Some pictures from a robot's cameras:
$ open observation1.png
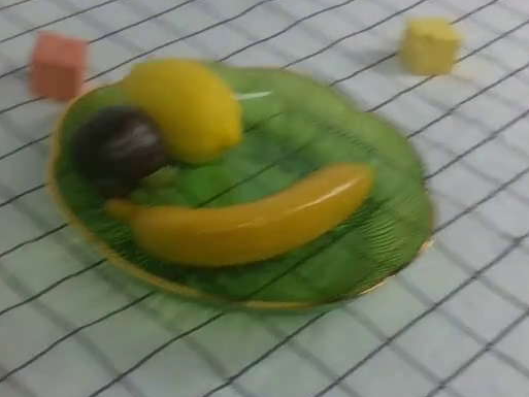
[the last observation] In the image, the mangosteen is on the left.
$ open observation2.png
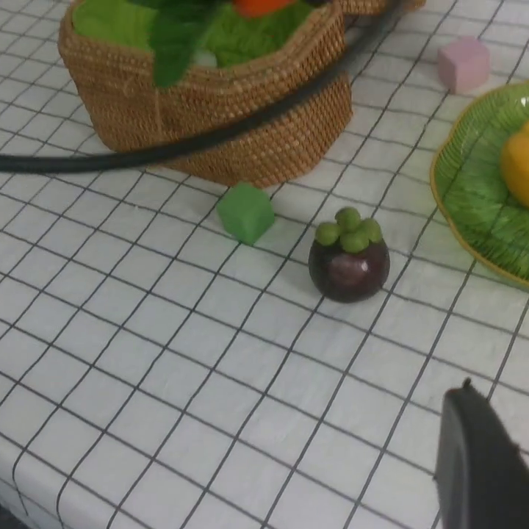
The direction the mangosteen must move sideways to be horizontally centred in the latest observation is left.
